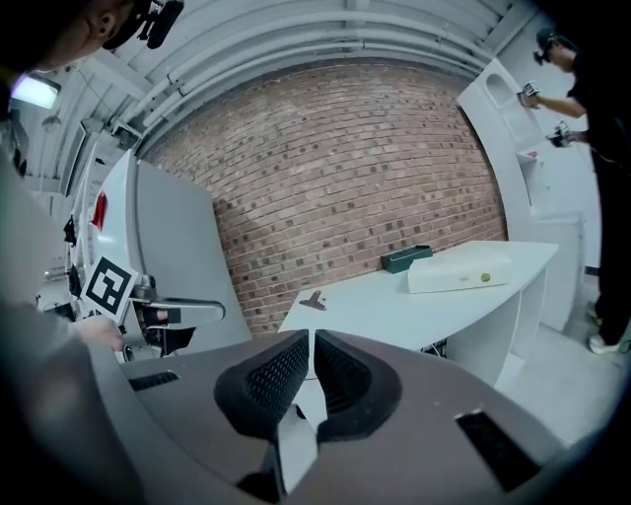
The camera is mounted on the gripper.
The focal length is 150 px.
the clip near column 315, row 300 camera depth - 592 millimeters
the point at column 254, row 188 distance from viewpoint - 836 millimeters
depth at the point at column 444, row 321 - 258 millimeters
